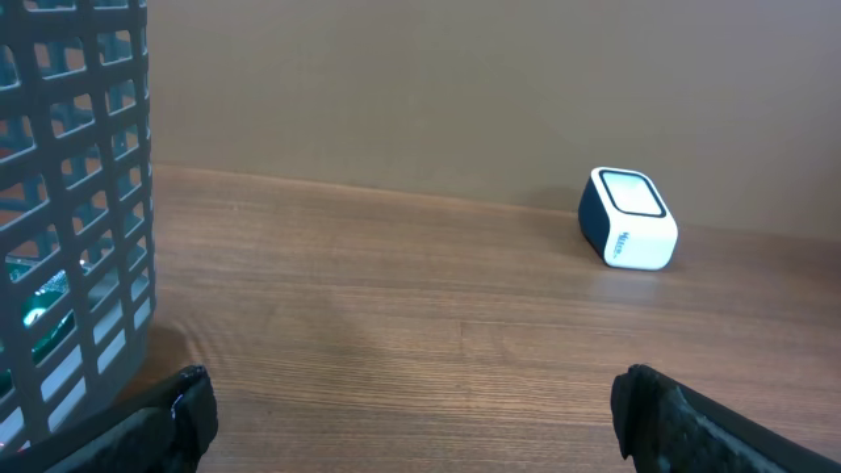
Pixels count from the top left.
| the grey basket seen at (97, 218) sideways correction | left 6 inches |
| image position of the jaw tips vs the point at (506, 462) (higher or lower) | higher |
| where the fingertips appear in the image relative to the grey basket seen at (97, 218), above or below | below |
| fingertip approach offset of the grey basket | 5 inches |
